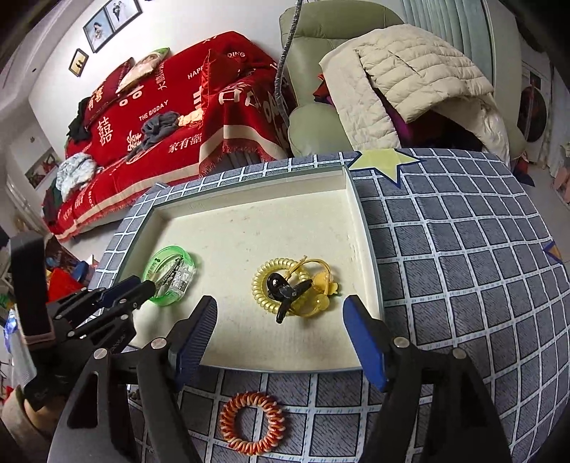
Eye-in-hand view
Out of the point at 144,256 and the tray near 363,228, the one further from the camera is the point at 144,256.
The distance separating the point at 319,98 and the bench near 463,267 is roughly 0.768m.
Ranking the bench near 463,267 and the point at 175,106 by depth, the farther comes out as the point at 175,106.
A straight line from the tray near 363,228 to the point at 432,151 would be 0.232m long.
